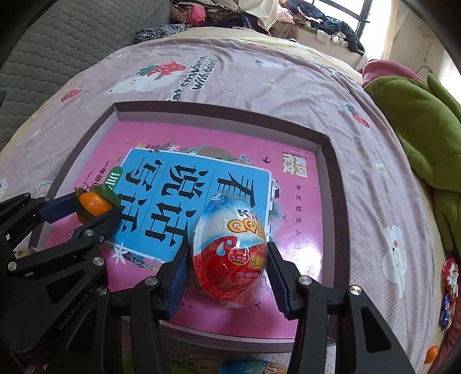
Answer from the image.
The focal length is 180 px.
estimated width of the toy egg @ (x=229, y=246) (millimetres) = 44
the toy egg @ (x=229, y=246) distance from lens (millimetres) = 91
